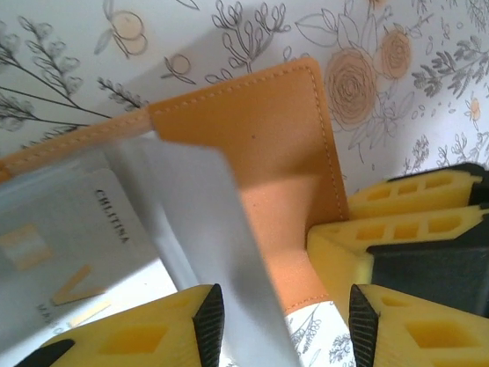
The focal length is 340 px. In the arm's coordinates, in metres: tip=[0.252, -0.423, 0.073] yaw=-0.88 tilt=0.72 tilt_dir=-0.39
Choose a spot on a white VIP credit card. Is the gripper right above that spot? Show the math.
White VIP credit card: pixel (78, 262)
Where the gripper would land: (201, 247)
Gap right in the picture ≈ -0.044 m
Gap up in the picture ≈ 0.009 m (measured parallel to the ground, though from here the point appears below the landing spot)
Picture right, in the arm's axes = (cos(yaw), sin(yaw)) = (cos(-0.88), sin(-0.88)) = (0.637, -0.771)
Picture up, in the arm's axes = (-sin(yaw), cos(yaw)) = (0.771, 0.637)
Move = gap right × picture right + gap up × picture up = -0.044 × (0.637, -0.771) + 0.009 × (0.771, 0.637) = (-0.021, 0.040) m
Target = tip + move = (0.252, -0.423) + (-0.021, 0.040) = (0.231, -0.383) m
Length of the move = √((-0.021)² + 0.040²) = 0.045 m
Lined up (within 0.02 m)? 0.045 ≥ 0.02, so no
